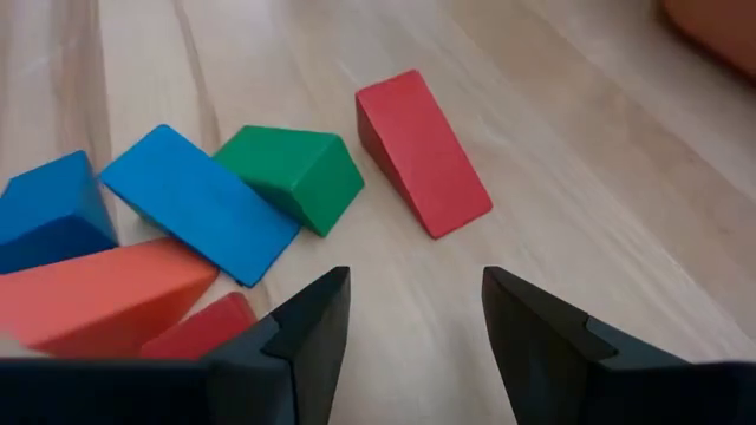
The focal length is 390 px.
Q: To set a block down between the green block near (292,163) and the red bar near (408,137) in the image, which side of the red bar should it go on, left or right?
A: left
Q: Which way, left or right in the camera view, would the green block near (292,163) need to slide to close the horizontal gap with the red bar?
A: right
